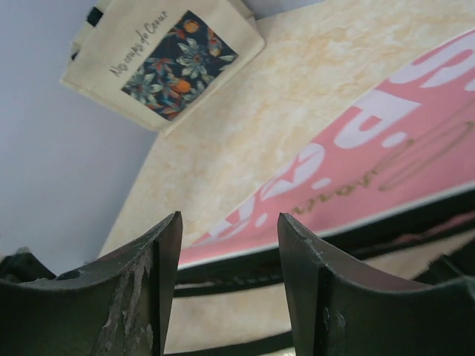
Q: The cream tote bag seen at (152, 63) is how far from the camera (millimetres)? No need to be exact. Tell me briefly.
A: 583 millimeters or so.
